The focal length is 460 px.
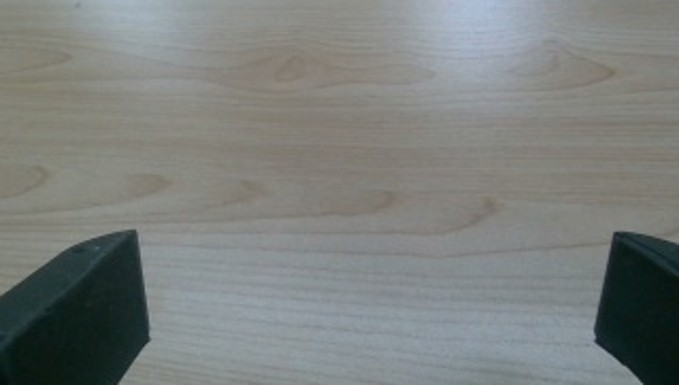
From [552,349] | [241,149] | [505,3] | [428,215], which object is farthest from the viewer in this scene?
[505,3]

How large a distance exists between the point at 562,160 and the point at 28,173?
0.20 meters

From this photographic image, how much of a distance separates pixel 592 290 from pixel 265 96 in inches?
5.35

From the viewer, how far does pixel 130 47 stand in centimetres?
21.1

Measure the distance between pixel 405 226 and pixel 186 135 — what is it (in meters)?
0.09

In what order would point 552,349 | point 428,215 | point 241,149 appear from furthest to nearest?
point 241,149, point 428,215, point 552,349

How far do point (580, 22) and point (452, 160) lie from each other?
0.290ft

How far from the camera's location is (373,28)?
0.20m

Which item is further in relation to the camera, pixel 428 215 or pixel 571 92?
pixel 571 92

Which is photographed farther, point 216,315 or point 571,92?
point 571,92

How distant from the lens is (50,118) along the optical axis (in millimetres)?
193

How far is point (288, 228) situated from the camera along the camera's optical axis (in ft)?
0.52

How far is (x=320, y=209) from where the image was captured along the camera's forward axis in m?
0.16

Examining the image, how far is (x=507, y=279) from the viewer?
0.468ft

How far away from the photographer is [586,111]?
6.77 inches

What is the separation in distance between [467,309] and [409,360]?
0.02 metres

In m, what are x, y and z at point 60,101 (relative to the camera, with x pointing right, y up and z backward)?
(-0.120, 0.039, -0.198)

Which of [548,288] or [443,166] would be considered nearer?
[548,288]

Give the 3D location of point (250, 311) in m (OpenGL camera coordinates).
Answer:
(-0.028, -0.038, -0.144)

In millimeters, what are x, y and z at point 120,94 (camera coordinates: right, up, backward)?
(-93, 42, -197)

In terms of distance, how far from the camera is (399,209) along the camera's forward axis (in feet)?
0.52

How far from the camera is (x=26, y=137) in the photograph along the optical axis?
7.46 inches

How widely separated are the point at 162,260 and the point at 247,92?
7.7 cm
